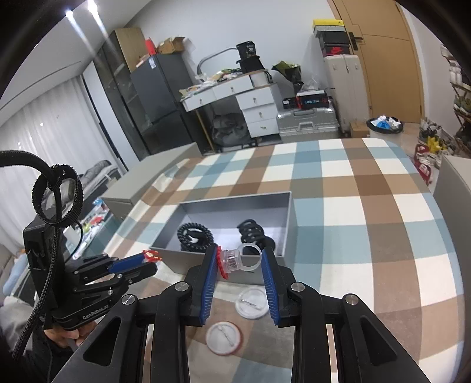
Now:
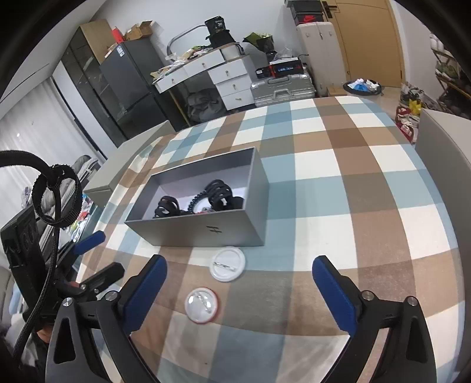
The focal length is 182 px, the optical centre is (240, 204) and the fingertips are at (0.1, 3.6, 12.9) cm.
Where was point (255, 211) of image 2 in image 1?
[288, 257]
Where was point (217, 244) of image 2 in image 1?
[244, 282]
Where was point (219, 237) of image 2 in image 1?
[248, 275]
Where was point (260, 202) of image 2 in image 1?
[292, 247]
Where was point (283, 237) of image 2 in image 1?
[309, 281]
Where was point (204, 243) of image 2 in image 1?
[231, 279]
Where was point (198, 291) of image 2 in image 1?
[221, 325]
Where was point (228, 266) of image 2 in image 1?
[254, 304]
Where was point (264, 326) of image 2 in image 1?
[283, 362]
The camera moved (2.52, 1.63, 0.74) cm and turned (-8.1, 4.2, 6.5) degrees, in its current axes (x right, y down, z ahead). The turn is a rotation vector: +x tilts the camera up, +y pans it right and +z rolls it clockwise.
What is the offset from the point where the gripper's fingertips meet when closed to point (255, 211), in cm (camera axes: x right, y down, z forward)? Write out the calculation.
Same point in image 1: (288, 257)
Lens distortion: too large to triangulate
Depth ≈ 17.2 cm
Right of the camera = (x − centre x) × depth ÷ focal length = (255 − 240) × 17.2 ÷ 182 = 1.4 cm
Down from the camera = (y − centre y) × depth ÷ focal length = (211 − 204) × 17.2 ÷ 182 = 0.7 cm
From the fingertips = (right, down, depth) − fingertips = (1.4, 0.7, 17.2) − (0.1, 3.6, 12.9) = (1.3, -2.9, 4.3) cm
Between the fingers? no
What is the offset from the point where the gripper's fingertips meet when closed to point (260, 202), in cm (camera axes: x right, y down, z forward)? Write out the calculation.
Same point in image 1: (292, 247)
Lens distortion: too large to triangulate
Depth ≈ 19.2 cm
Right of the camera = (x − centre x) × depth ÷ focal length = (260 − 240) × 19.2 ÷ 182 = 2.1 cm
Down from the camera = (y − centre y) × depth ÷ focal length = (202 − 204) × 19.2 ÷ 182 = -0.2 cm
From the fingertips = (right, down, depth) − fingertips = (2.1, -0.2, 19.2) − (0.1, 3.6, 12.9) = (2.0, -3.8, 6.3) cm
Between the fingers? no
